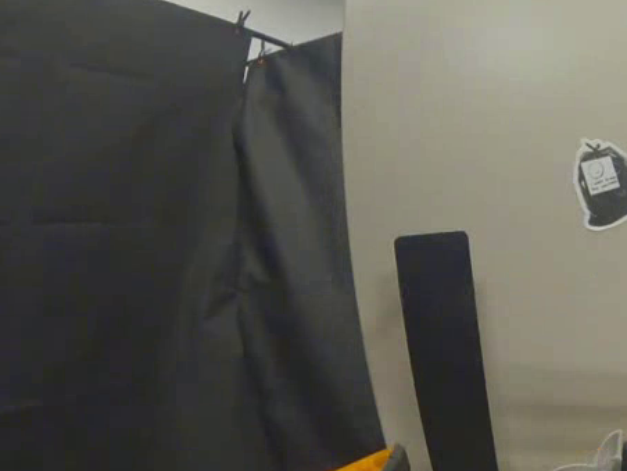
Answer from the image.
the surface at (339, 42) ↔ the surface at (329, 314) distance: 869 millimeters
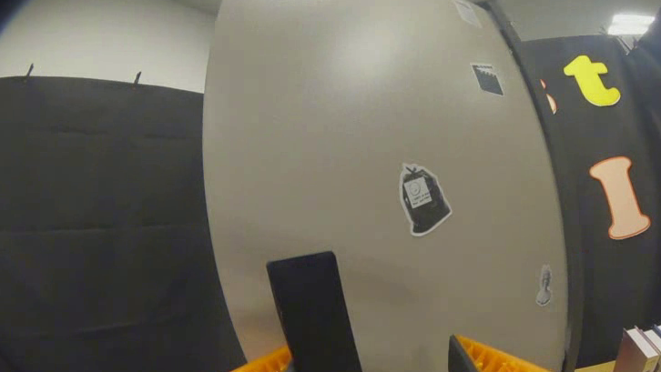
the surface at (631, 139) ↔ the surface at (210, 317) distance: 1572 millimeters
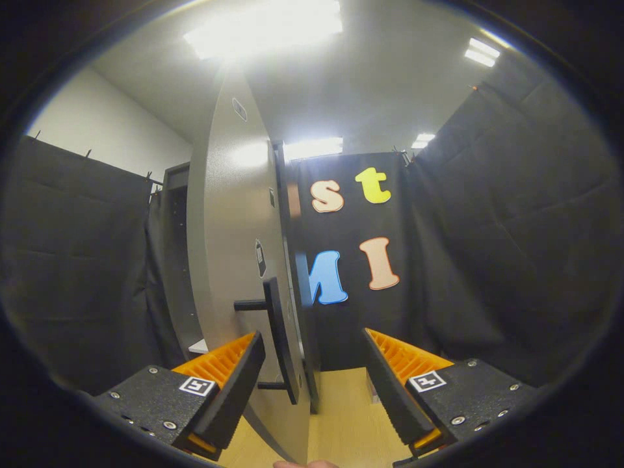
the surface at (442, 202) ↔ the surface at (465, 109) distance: 470 millimeters
